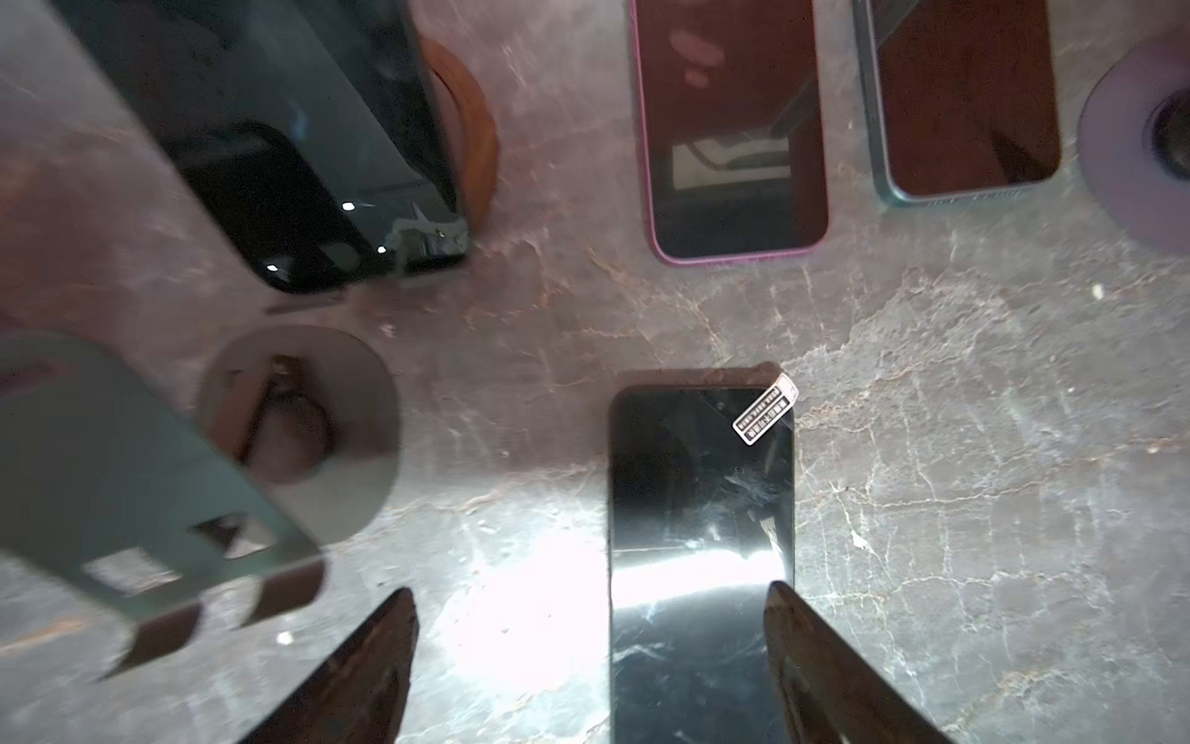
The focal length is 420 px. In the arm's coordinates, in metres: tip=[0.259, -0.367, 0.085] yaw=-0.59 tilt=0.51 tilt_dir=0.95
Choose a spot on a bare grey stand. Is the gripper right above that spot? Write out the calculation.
Bare grey stand: pixel (129, 490)
Where the gripper would land: (583, 510)
Offset right in the image ~ -0.099 m
Offset up in the image ~ 0.027 m
Image right, in the arm's axes = (cos(yaw), sin(yaw)) = (cos(-0.59), sin(-0.59)) = (0.831, -0.556)
Image up, in the arm's axes = (-sin(yaw), cos(yaw)) = (0.556, 0.831)
Move = offset right * image right + offset up * image up = -0.099 * (0.831, -0.556) + 0.027 * (0.556, 0.831) = (-0.067, 0.077) m
Target = tip + move = (0.259, -0.367) + (-0.067, 0.077) = (0.192, -0.290) m
Length of the move = sqrt((-0.067)**2 + 0.077**2) = 0.102 m
Lined up (within 0.02 m)? 0.102 >= 0.02, so no
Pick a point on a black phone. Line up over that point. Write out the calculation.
Black phone: pixel (699, 515)
Where the gripper would land: (583, 510)
Offset right in the image ~ 0.045 m
Offset up in the image ~ 0.000 m
Image right, in the arm's axes = (cos(yaw), sin(yaw)) = (cos(-0.59), sin(-0.59)) = (0.831, -0.556)
Image up, in the arm's axes = (-sin(yaw), cos(yaw)) = (0.556, 0.831)
Move = offset right * image right + offset up * image up = 0.045 * (0.831, -0.556) + 0.000 * (0.556, 0.831) = (0.037, -0.025) m
Target = tip + move = (0.259, -0.367) + (0.037, -0.025) = (0.296, -0.392) m
Length of the move = sqrt(0.037**2 + (-0.025)**2) = 0.045 m
Already lined up (within 0.02 m)? 0.045 >= 0.02, so no
